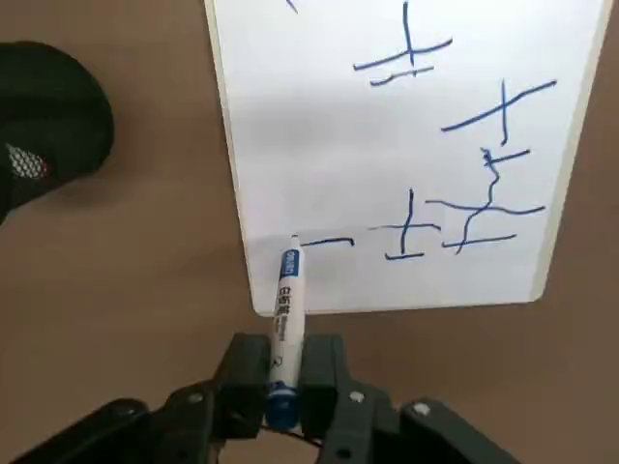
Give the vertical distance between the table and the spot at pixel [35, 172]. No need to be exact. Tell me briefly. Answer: Its height is 73mm.
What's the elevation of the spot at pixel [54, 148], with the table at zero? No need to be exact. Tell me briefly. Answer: It's 55mm up.
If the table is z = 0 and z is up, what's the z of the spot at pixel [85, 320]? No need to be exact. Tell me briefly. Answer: Its height is 0mm.
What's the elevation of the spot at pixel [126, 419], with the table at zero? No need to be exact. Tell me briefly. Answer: Its height is 179mm.
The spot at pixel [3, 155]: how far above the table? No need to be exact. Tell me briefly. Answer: It's 91mm up.
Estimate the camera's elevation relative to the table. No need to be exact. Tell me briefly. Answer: The camera is at 239mm.
